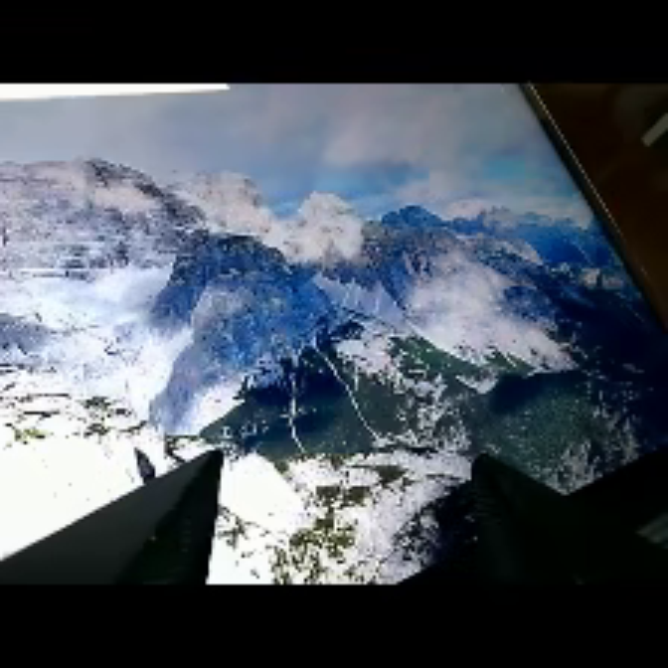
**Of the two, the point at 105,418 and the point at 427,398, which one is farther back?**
the point at 427,398

